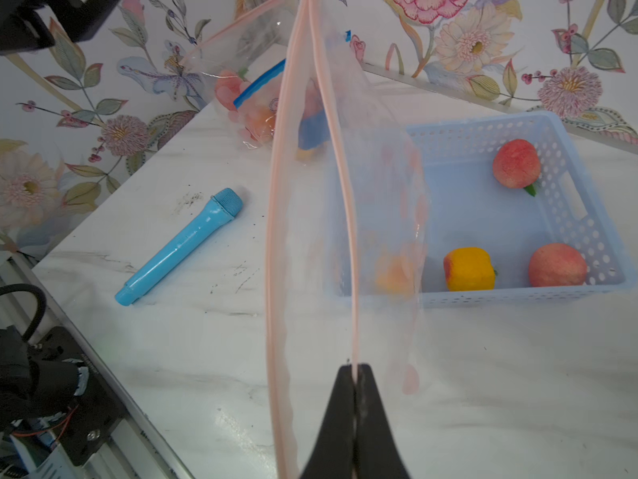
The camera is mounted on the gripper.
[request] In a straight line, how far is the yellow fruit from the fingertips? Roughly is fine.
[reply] about 281 millimetres
